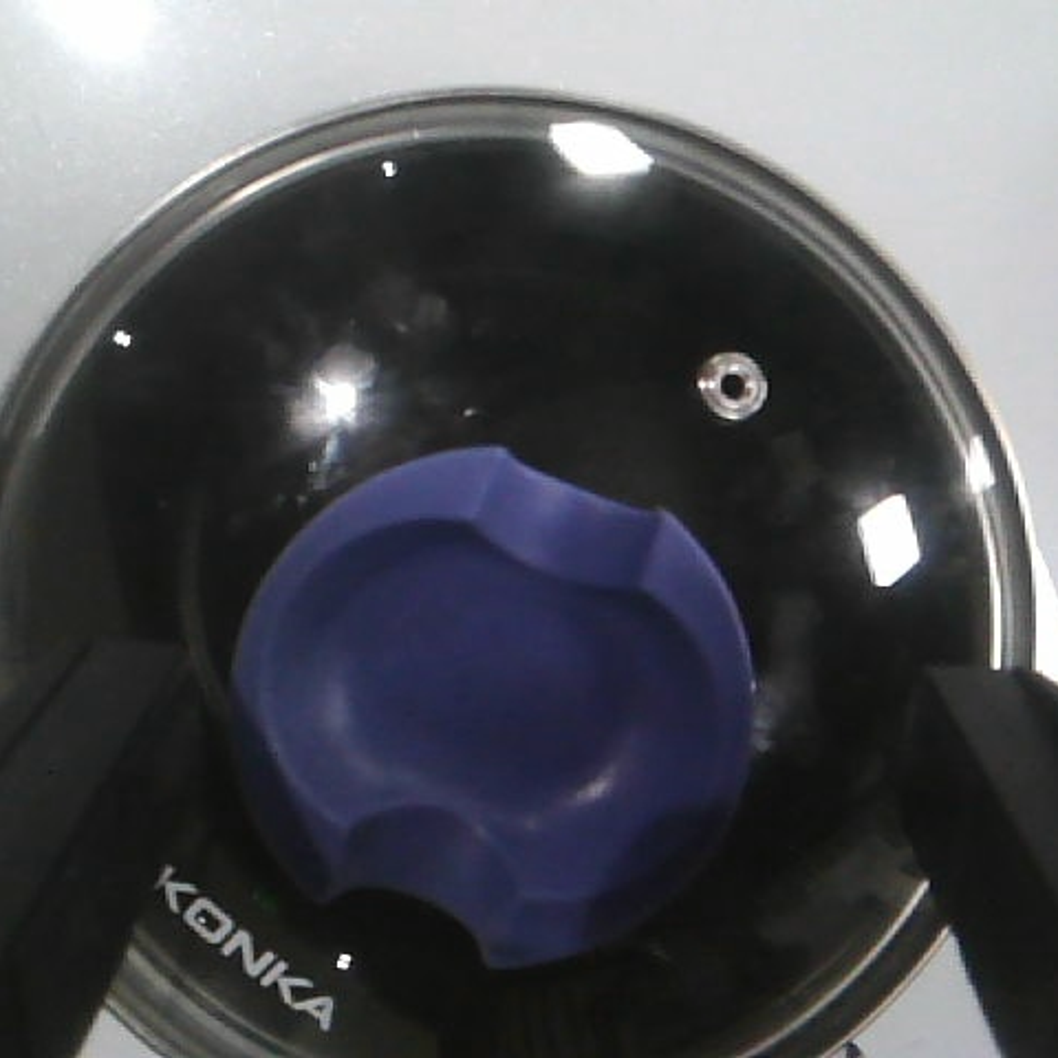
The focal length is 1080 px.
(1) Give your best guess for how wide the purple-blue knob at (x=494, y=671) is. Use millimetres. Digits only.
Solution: 58
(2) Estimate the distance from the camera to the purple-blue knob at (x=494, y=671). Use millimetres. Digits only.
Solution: 121
